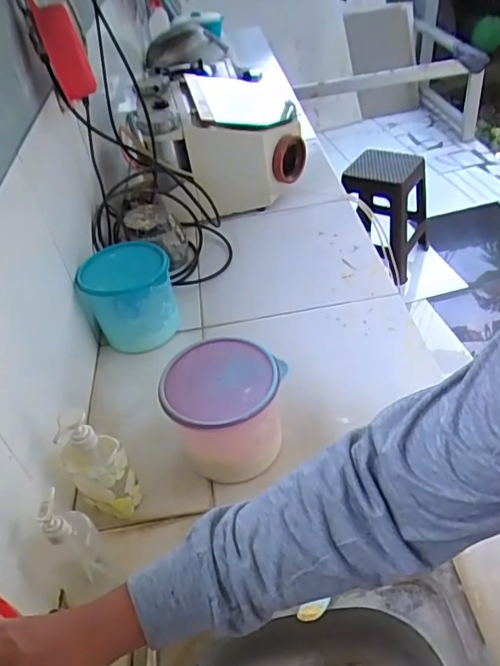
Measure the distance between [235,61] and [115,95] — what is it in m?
0.603

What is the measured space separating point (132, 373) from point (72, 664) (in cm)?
62.7

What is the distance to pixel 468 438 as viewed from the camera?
1.161 ft

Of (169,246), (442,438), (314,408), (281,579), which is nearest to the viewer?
(442,438)

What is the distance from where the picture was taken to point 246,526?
422 millimetres

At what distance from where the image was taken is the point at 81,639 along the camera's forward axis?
1.246ft

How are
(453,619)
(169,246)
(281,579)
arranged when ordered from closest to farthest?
(281,579), (453,619), (169,246)

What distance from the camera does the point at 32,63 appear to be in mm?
894

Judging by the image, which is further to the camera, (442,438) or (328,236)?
(328,236)

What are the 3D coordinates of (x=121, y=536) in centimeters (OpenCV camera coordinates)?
(-18.1, 28.6, 74.7)

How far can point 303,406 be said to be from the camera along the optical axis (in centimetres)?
89.1

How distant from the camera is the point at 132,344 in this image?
38.81 inches

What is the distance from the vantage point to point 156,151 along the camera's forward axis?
1197mm

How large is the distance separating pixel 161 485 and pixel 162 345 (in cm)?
29.3

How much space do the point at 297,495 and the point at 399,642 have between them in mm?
402

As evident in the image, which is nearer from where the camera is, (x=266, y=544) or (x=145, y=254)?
(x=266, y=544)

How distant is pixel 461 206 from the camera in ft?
8.475

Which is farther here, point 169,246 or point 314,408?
point 169,246

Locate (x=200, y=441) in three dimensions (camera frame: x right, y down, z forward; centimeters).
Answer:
(-6.5, 14.1, 69.1)

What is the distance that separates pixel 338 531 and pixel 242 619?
0.100 m

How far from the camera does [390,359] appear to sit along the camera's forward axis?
94.1 centimetres

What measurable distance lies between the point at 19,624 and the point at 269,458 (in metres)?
0.432

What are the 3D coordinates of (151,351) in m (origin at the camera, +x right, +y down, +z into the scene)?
(-0.184, 0.035, 0.989)
